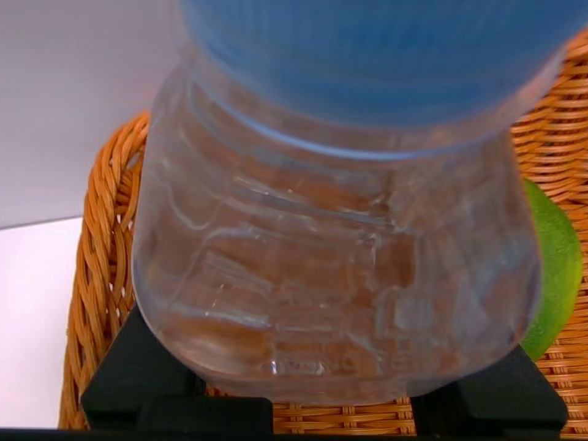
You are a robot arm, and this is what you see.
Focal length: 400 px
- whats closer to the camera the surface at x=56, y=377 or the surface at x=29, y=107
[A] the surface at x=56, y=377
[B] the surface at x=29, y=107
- B
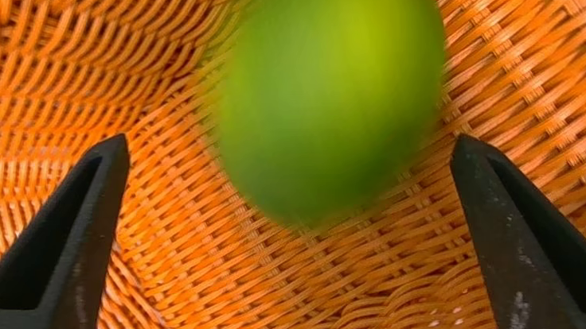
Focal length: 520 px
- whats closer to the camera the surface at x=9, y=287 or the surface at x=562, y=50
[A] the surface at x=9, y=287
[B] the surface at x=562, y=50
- A
